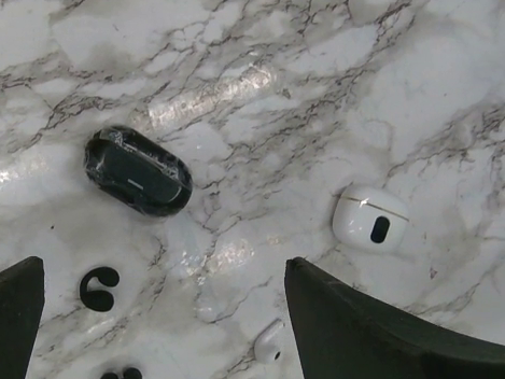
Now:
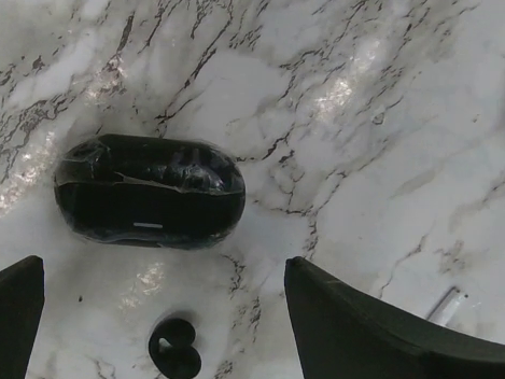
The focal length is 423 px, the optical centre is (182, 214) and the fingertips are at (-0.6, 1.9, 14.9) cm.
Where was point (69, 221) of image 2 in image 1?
[87, 162]
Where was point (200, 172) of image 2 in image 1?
[175, 170]
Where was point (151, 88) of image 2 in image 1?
[160, 121]
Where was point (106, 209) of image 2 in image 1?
[118, 163]
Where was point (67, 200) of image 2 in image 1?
[97, 148]
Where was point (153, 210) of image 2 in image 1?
[143, 176]
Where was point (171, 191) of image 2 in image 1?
[158, 170]
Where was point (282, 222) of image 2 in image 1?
[198, 231]
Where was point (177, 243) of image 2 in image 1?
[143, 204]
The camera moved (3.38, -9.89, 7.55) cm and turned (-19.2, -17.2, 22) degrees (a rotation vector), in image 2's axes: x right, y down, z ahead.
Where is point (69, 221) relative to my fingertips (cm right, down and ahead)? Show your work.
Match in image 1: (87, 162)
Lens distortion: small
Without the rotation = (87, 162) rotated by (19.2, 17.2, -22) degrees = (169, 31)
Disparity in y = 31 − 221 = -190 px
Pixels from centre = 31 − 214 = -183 px
Depth = (focal length × move down − pixels from centre × move ahead) ÷ disparity = (423 × (-9.89) − (-183) × 7.55) ÷ (-190) = (-4183.47 − (-1381.65)) ÷ (-190) = -2801.82 ÷ (-190) = 14.7 cm
Right of the camera = (x − centre x) × depth ÷ focal length = (69 − 182) × 14.7 ÷ 423 = -3.9 cm
Down from the camera = (y − centre y) × depth ÷ focal length = (221 − 214) × 14.7 ÷ 423 = 0.2 cm
Offset = (right, down, depth) − fingertips = (-3.9, 0.2, 14.7) − (-0.6, 1.9, 14.9) = (-3.3, -1.7, -0.2) cm
Between the fingers? maybe
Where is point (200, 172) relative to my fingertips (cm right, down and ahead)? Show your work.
Match in image 1: (175, 170)
Lens distortion: small
Without the rotation = (175, 170) rotated by (19.2, 17.2, -22) degrees = (260, -6)
Disparity in y = -6 − 172 = -178 px
Pixels from centre = -6 − 214 = -220 px
Depth = (focal length × move down − pixels from centre × move ahead) ÷ disparity = (423 × (-9.89) − (-220) × 7.55) ÷ (-178) = (-4183.47 − (-1661)) ÷ (-178) = -2522.47 ÷ (-178) = 14.2 cm
Right of the camera = (x − centre x) × depth ÷ focal length = (200 − 182) × 14.2 ÷ 423 = 0.6 cm
Down from the camera = (y − centre y) × depth ÷ focal length = (172 − 214) × 14.2 ÷ 423 = -1.4 cm
Offset = (right, down, depth) − fingertips = (0.6, -1.4, 14.2) − (-0.6, 1.9, 14.9) = (1.2, -3.3, -0.7) cm
Between the fingers? no
